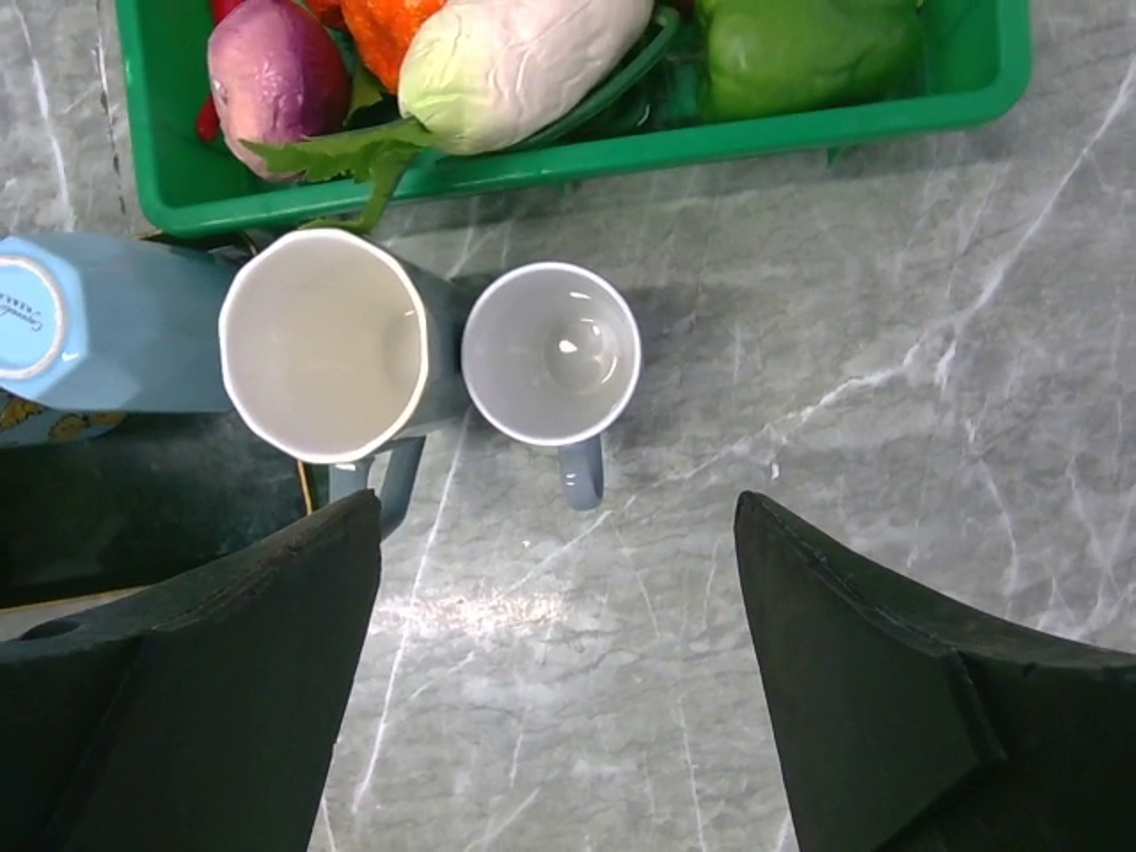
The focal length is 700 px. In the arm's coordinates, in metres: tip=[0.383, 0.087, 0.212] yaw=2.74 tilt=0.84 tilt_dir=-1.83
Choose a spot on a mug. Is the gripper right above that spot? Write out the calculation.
Mug: pixel (551, 347)
Going straight down, the gripper lands at: (642, 440)
Error right in the image: about -0.042 m
Error up in the image: about 0.046 m
Image right, in the arm's axes = (cos(yaw), sin(yaw)) = (cos(2.74), sin(2.74)) = (-0.920, 0.391)
Image up, in the arm's axes = (-sin(yaw), cos(yaw)) = (-0.391, -0.920)
Move = error right * image right + error up * image up = -0.042 * (-0.920, 0.391) + 0.046 * (-0.391, -0.920) = (0.021, -0.059) m
New position = tip + move = (0.383, 0.087) + (0.021, -0.059) = (0.404, 0.028) m
Length of the move = sqrt(0.021^2 + (-0.059)^2) = 0.063 m
Lined up (within 0.02 m)? 0.063 >= 0.02, so no
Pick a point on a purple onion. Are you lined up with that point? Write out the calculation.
Purple onion: pixel (277, 71)
Going straight down, the gripper lands at: (642, 440)
Error right in the image: about -0.146 m
Error up in the image: about 0.159 m
Image right, in the arm's axes = (cos(yaw), sin(yaw)) = (cos(2.74), sin(2.74)) = (-0.920, 0.391)
Image up, in the arm's axes = (-sin(yaw), cos(yaw)) = (-0.391, -0.920)
Move = error right * image right + error up * image up = -0.146 * (-0.920, 0.391) + 0.159 * (-0.391, -0.920) = (0.072, -0.203) m
New position = tip + move = (0.383, 0.087) + (0.072, -0.203) = (0.455, -0.116) m
Length of the move = sqrt(0.072^2 + (-0.203)^2) = 0.215 m
Lined up (within 0.02 m)? 0.215 >= 0.02, so no
